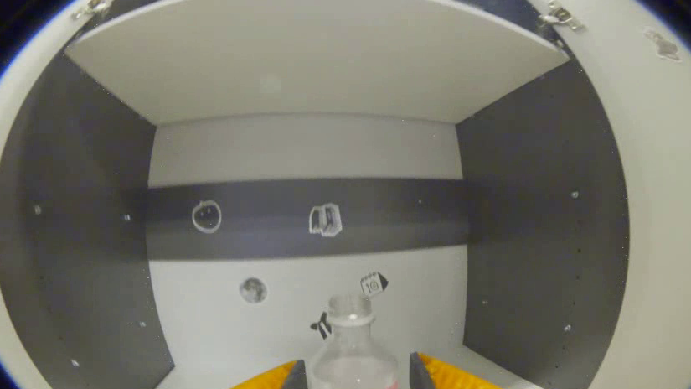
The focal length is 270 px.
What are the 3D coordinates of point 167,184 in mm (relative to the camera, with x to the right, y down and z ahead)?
(-252, -24, 319)

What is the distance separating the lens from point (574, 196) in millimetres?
202

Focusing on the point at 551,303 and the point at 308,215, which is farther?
the point at 308,215

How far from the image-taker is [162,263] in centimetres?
29.6

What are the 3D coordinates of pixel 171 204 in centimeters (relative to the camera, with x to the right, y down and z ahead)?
(-24.1, 0.8, 31.5)

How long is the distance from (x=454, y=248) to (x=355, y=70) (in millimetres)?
329

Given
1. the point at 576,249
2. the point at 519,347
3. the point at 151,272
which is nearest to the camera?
the point at 576,249

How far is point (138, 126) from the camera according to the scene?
28.6 cm

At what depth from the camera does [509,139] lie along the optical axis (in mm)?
305

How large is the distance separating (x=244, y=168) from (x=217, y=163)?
42mm

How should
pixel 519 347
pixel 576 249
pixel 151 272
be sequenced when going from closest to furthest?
pixel 576 249
pixel 519 347
pixel 151 272

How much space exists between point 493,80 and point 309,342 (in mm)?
481

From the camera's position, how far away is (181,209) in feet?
1.041

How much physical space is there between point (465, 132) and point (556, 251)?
26.5cm

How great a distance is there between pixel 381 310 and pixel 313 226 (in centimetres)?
16.9

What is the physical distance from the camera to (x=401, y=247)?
1.233 feet

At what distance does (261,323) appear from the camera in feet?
1.024

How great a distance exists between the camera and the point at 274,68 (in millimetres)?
277

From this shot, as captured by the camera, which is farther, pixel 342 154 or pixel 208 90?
pixel 342 154

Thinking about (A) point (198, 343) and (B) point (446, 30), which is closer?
(B) point (446, 30)

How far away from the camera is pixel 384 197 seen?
1.259 ft

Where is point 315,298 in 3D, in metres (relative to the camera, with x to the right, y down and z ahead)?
(-0.042, 0.159, 0.335)

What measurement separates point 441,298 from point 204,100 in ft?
1.601
